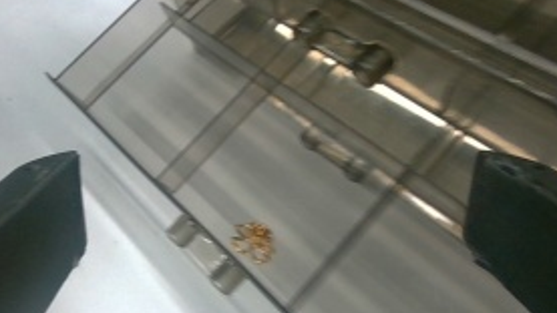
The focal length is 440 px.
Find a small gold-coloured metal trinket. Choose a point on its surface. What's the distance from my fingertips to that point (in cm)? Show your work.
Where the fingertips would meet: at (267, 169), depth ≈ 11.2 cm
Small gold-coloured metal trinket: at (252, 243), depth ≈ 16.5 cm
Forward = object depth - fingertip depth = 16.5 - 11.2 = 5.3 cm
Right of the fingertips ≈ -0.1 cm
Down from the fingertips ≈ 3.1 cm
Distance = sqrt(forward^2 + right^2 + down^2) = sqrt(5.3^2 + (-0.1)^2 + 3.1^2) = 6.1 cm
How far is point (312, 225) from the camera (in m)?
0.20
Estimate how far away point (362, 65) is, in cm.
13.3
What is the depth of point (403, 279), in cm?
18.4
